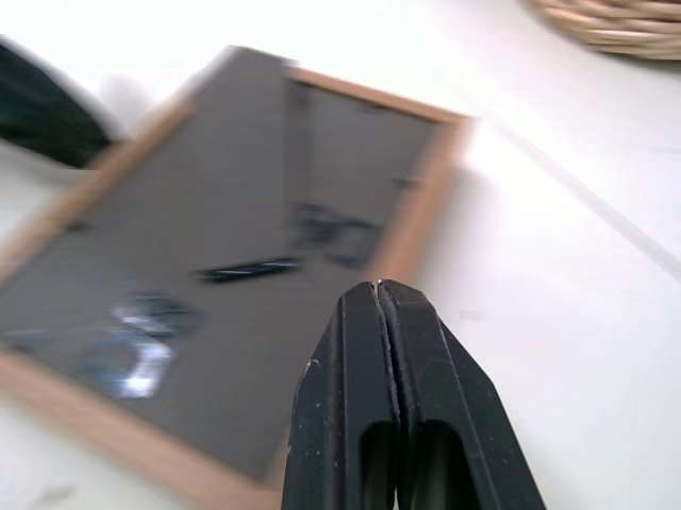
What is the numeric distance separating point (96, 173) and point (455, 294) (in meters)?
0.138

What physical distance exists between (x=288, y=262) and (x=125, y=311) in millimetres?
50

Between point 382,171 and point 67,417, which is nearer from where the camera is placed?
point 67,417

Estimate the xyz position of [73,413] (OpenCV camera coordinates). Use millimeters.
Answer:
(-66, 40, 104)

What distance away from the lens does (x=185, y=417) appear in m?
0.103

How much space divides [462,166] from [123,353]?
0.146 m

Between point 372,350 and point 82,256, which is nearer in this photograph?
point 372,350

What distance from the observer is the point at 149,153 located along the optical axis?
0.533 feet

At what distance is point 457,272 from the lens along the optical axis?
0.484ft

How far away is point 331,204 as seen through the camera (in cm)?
15.0

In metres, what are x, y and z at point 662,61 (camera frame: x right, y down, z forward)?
(0.189, -0.113, 0.240)

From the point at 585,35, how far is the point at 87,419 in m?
0.318

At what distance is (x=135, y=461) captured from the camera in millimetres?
98

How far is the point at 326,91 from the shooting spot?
192 millimetres

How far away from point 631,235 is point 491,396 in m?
0.147

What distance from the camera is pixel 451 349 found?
6.9 centimetres

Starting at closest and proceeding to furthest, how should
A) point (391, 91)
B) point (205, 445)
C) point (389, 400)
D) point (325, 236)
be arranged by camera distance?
point (389, 400)
point (205, 445)
point (325, 236)
point (391, 91)

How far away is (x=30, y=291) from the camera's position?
12.5 cm

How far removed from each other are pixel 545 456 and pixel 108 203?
16.0cm

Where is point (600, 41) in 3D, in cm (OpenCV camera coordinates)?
(15.8, -12.8, 24.7)

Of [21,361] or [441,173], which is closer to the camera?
[21,361]

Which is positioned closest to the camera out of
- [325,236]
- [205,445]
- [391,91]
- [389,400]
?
[389,400]

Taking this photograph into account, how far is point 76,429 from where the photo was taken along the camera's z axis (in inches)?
4.02
